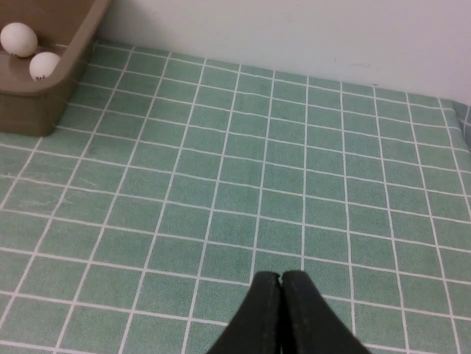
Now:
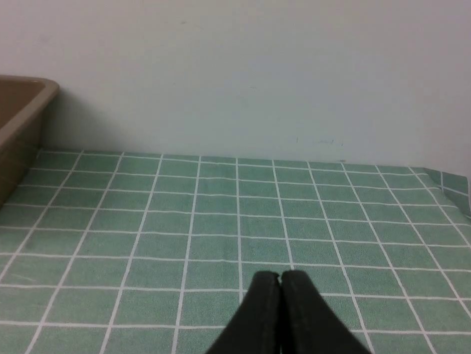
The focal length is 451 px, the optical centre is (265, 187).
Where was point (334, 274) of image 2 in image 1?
[338, 210]
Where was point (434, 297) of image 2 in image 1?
[416, 242]
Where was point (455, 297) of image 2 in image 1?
[434, 244]
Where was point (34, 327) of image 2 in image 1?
[99, 228]
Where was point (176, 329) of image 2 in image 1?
[205, 243]
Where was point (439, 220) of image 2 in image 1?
[447, 165]
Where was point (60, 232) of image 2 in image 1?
[116, 139]
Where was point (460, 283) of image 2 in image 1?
[443, 231]
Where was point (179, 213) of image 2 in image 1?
[215, 131]
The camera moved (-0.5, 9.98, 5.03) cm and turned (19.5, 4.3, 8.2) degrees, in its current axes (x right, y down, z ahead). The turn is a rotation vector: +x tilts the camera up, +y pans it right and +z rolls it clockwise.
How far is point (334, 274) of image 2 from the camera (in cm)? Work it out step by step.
Same point in image 1: (338, 210)
Lens distortion: small
Without the rotation = (338, 210) rotated by (-19.5, -4.3, -8.2) degrees = (322, 362)
Parallax in y = 362 - 274 = 88 px
Pixels from centre = 362 - 187 = 175 px
Depth = (focal length * move down - pixels from centre * move ahead) / parallax = (451 * 9.98 - 175 * 5.03) / 88 = (4500.98 - 880.25) / 88 = 3620.73 / 88 = 41.1 cm
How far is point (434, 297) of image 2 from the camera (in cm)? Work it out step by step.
Same point in image 1: (416, 242)
Lens distortion: small
Without the rotation = (416, 242) rotated by (-19.5, -4.3, -8.2) degrees = (410, 385)
Parallax in y = 385 - 297 = 88 px
Pixels from centre = 385 - 187 = 198 px
Depth = (focal length * move down - pixels from centre * move ahead) / parallax = (451 * 9.98 - 198 * 5.03) / 88 = (4500.98 - 995.94) / 88 = 3505.04 / 88 = 39.8 cm
